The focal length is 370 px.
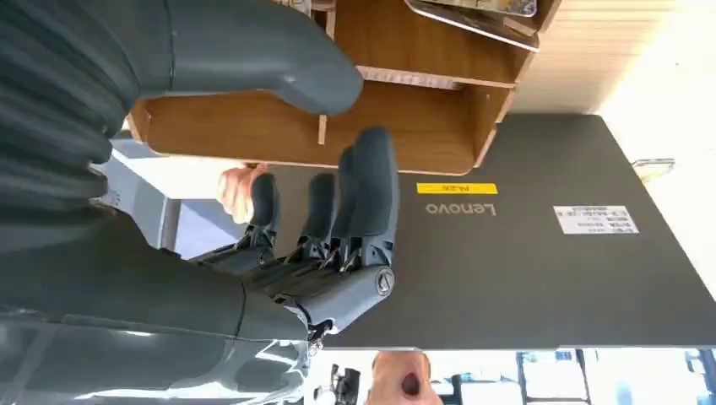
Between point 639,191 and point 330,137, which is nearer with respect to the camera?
point 330,137

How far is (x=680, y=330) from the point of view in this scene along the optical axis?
0.876 ft

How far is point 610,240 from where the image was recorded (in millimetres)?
317

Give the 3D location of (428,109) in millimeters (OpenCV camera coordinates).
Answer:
(46, -63, 239)

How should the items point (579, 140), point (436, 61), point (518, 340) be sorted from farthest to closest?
point (579, 140)
point (518, 340)
point (436, 61)

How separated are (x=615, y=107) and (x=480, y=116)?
0.982 feet

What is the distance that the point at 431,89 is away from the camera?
0.25 metres

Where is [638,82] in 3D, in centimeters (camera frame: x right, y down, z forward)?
(29.3, -12.9, 37.9)

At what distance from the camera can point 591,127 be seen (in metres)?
0.41

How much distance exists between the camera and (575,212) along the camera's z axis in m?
0.34

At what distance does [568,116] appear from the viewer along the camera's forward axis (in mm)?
422

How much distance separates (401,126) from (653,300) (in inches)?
9.56

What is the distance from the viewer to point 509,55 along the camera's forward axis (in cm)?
19.6

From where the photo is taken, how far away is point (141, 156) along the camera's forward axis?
18.99 inches

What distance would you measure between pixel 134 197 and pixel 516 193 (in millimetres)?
1484

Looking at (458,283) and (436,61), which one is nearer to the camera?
(436,61)

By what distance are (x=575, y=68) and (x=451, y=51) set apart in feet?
0.78

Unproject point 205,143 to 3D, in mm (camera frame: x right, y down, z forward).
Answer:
(-90, -37, 214)

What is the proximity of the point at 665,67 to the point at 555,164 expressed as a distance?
13.9 centimetres

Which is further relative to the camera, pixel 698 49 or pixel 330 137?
pixel 698 49

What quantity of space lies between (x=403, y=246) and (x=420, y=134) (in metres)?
0.11

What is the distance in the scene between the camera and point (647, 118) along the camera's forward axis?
1.453ft

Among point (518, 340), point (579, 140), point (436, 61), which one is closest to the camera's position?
point (436, 61)
